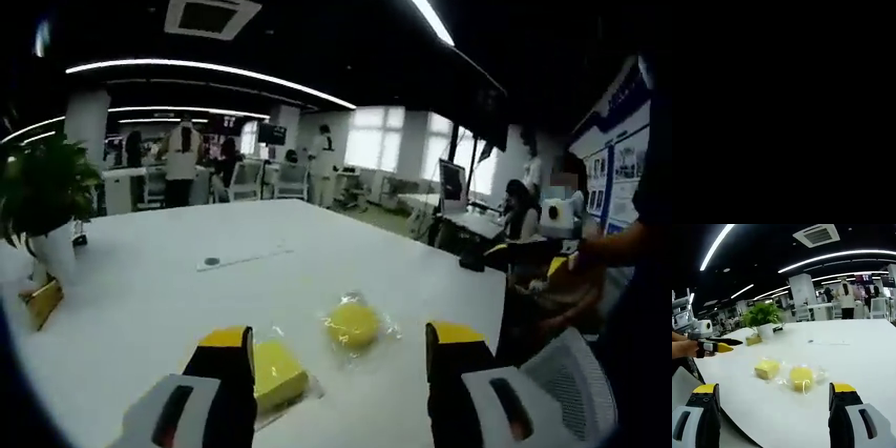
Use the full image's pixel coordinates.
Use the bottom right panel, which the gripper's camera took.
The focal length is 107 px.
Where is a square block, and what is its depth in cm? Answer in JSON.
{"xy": [767, 368], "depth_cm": 40.4}
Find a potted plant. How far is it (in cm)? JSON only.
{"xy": [762, 316], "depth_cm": 85.5}
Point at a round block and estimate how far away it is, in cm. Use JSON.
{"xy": [802, 376], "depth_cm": 31.8}
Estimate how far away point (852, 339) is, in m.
0.50
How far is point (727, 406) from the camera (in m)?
0.29
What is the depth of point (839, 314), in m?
2.62
